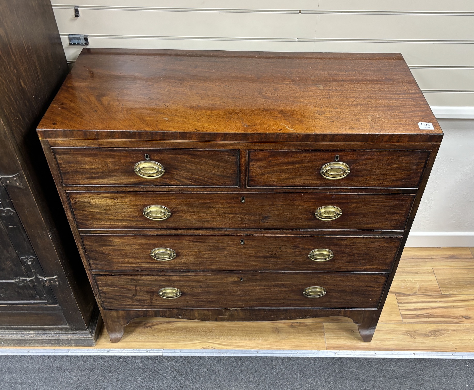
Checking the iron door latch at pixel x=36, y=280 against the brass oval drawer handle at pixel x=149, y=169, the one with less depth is the brass oval drawer handle.
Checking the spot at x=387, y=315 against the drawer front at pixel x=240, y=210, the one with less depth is the drawer front at pixel x=240, y=210.
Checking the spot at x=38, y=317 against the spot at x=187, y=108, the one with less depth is the spot at x=187, y=108.
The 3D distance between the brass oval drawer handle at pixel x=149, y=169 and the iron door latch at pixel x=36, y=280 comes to 0.6 metres.
